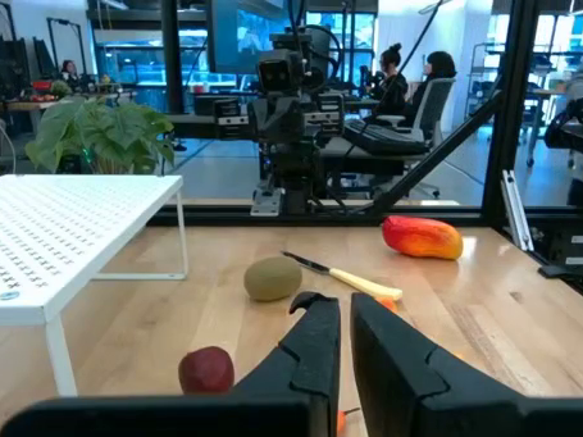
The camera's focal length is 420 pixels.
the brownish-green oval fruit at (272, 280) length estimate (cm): 6.9
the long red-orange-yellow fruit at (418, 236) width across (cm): 5.5
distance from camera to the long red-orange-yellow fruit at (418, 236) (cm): 61.1
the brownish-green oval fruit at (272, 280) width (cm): 4.9
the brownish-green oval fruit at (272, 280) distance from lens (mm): 490
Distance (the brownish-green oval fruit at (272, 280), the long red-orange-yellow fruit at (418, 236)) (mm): 244
